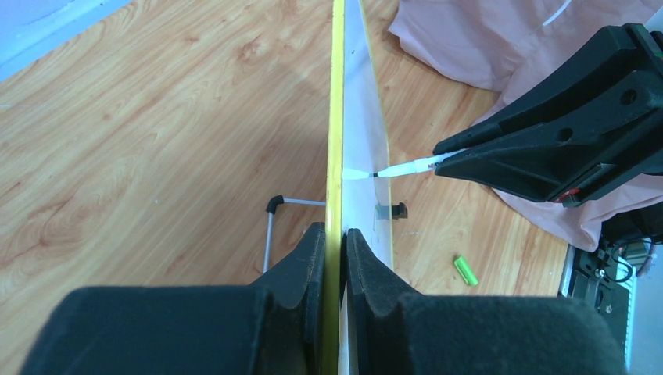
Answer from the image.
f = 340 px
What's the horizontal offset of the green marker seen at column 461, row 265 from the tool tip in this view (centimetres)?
15.9 centimetres to the right
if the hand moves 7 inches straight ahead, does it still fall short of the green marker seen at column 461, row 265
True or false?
False
